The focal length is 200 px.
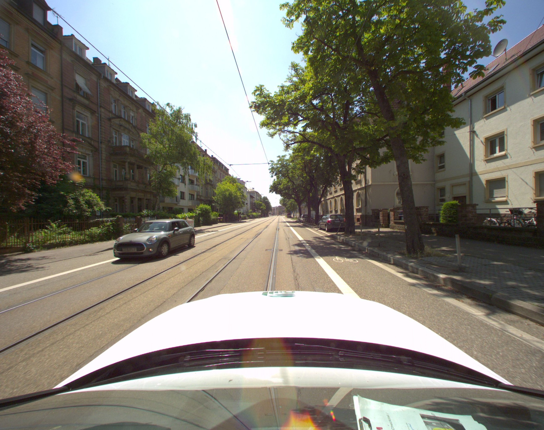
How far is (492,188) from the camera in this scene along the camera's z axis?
14.2 metres

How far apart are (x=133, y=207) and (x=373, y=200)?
80.6 feet

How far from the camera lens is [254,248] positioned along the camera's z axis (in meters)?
9.06

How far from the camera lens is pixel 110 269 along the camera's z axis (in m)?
6.16

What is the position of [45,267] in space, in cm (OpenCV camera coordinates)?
(-789, 182, 697)

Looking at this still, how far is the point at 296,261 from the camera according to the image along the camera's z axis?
6429mm

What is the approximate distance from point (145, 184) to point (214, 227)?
9337 millimetres

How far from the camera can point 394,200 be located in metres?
19.2

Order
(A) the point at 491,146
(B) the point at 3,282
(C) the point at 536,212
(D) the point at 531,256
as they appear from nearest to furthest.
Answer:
(B) the point at 3,282
(D) the point at 531,256
(C) the point at 536,212
(A) the point at 491,146

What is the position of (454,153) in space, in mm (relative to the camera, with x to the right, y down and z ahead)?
(14976, -5009, 17035)

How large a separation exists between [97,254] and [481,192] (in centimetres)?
2415

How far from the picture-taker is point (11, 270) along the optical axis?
664 cm

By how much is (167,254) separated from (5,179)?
239 inches

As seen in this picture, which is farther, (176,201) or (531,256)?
(176,201)

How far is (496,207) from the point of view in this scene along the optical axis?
13.8 metres

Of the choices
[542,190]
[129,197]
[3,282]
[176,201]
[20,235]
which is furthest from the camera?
[176,201]

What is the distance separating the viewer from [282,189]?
43.4m

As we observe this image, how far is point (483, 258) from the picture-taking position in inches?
223

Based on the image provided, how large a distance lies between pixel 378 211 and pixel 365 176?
12.8ft

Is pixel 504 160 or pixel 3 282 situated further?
pixel 504 160

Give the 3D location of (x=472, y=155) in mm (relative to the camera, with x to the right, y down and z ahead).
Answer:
(14937, -4365, 15429)

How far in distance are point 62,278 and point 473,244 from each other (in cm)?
1350

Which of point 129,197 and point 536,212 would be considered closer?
point 536,212
